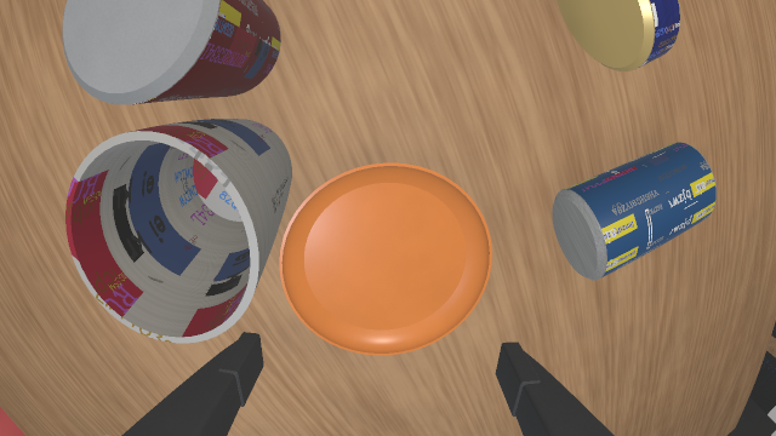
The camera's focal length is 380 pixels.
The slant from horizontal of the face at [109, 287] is 90 deg.
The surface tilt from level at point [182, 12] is 0 deg.
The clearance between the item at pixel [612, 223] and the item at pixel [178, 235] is 17.0 centimeters.
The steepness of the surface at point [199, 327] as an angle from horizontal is 89 deg.
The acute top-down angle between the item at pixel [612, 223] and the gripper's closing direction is 22 deg.
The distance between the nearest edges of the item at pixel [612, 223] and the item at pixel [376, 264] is 5.3 centimeters.
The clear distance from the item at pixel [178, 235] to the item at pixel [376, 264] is 0.8 centimeters.
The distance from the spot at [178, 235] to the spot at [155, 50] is 11.8 centimeters.
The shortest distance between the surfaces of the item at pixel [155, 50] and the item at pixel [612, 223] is 19.8 centimeters.
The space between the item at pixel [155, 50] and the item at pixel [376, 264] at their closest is 7.2 centimeters.
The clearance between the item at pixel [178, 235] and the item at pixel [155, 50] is 0.9 centimeters.
